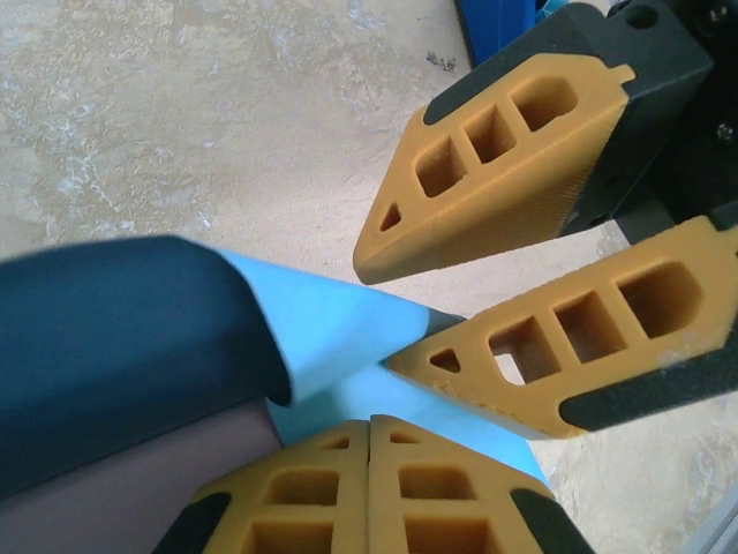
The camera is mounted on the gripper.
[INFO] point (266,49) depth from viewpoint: 29.3 centimetres
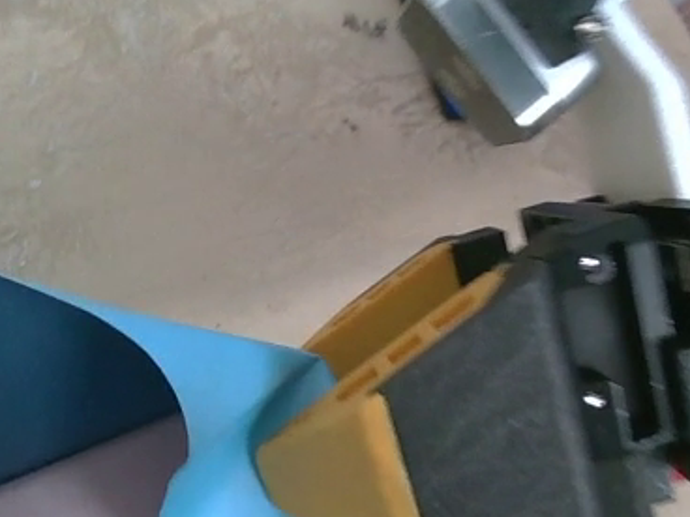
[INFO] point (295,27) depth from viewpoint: 41.6 centimetres
